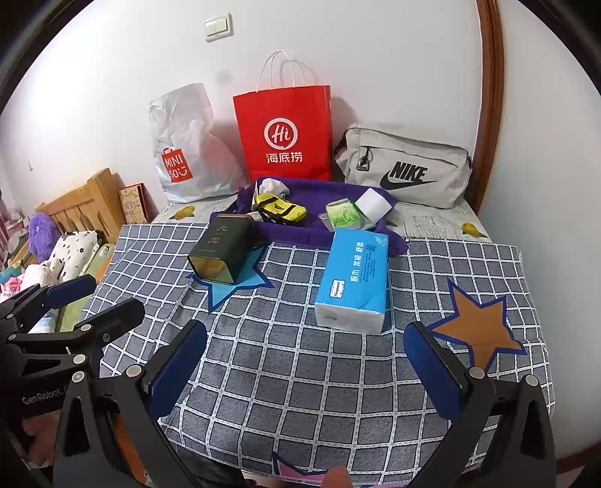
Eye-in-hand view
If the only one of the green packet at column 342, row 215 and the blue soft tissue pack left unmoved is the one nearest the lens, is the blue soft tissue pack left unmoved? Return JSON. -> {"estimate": "yes"}
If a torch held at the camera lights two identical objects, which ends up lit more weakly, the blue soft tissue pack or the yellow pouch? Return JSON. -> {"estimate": "the yellow pouch"}
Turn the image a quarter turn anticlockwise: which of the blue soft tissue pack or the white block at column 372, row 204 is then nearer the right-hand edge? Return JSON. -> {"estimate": "the blue soft tissue pack"}
